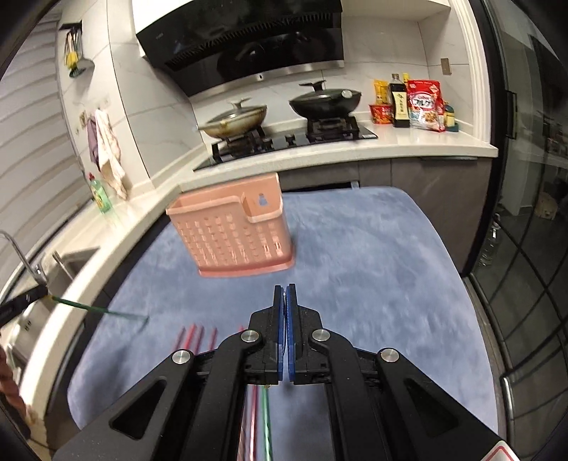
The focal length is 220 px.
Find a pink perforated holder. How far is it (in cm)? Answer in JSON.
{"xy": [231, 228], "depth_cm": 32.6}
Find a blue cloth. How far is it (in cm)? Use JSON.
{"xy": [375, 269], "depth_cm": 32.8}
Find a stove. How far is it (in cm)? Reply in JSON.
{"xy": [332, 130], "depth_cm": 85.7}
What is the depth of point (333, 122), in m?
0.850
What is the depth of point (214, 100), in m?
1.070
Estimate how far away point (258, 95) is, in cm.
105.2
